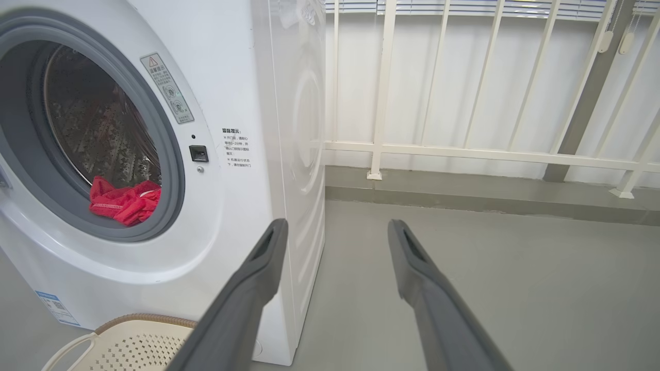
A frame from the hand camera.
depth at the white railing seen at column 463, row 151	1.189 metres.
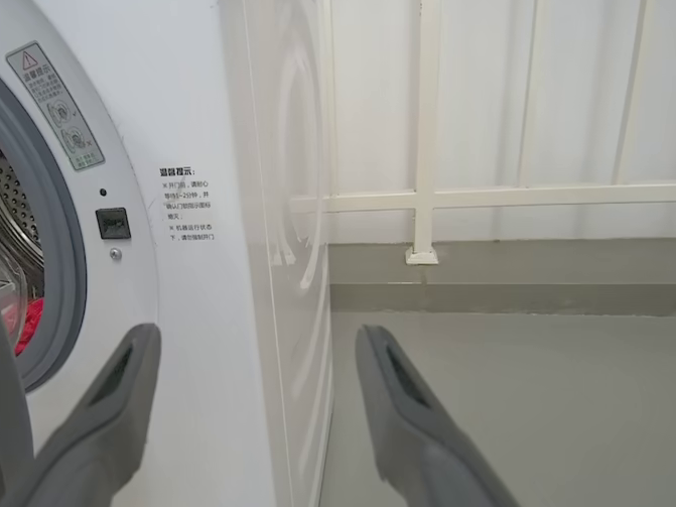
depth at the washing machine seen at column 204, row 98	0.276 metres.
